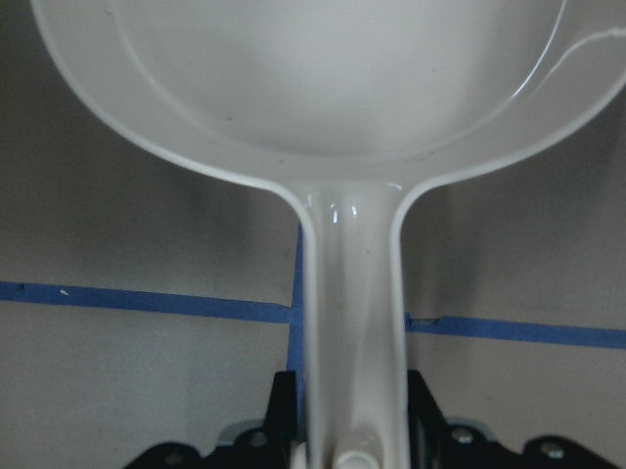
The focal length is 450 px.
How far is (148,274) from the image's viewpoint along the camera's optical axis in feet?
0.716

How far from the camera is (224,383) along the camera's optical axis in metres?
0.227

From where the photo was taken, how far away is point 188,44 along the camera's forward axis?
0.614ft

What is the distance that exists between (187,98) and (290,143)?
1.79 inches

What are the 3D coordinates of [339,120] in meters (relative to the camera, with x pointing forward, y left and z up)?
(0.190, -0.011, 0.048)

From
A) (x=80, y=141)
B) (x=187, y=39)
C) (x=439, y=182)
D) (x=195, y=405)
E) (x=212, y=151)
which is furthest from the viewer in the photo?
(x=195, y=405)

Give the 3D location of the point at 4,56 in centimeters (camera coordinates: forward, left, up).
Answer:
(20.2, 13.9, 8.1)

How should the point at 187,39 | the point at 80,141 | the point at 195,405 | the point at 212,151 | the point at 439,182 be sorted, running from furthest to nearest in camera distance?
the point at 195,405, the point at 80,141, the point at 187,39, the point at 212,151, the point at 439,182

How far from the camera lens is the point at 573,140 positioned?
0.207 m

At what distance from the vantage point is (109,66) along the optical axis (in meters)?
0.160

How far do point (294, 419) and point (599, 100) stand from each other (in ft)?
0.437

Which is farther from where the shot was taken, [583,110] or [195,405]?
[195,405]

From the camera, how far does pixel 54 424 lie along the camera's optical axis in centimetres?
23.2

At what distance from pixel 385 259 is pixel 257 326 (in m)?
0.105

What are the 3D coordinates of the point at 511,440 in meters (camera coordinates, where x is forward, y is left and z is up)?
(0.232, -0.101, -0.105)

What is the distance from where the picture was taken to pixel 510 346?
223mm

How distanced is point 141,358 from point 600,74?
22.7cm

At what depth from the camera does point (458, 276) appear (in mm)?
217

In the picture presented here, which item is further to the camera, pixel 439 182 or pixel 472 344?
pixel 472 344

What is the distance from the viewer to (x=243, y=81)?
0.624ft

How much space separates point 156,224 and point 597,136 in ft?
0.680

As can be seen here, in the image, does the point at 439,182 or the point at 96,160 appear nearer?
the point at 439,182

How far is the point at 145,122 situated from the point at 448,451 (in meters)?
0.135
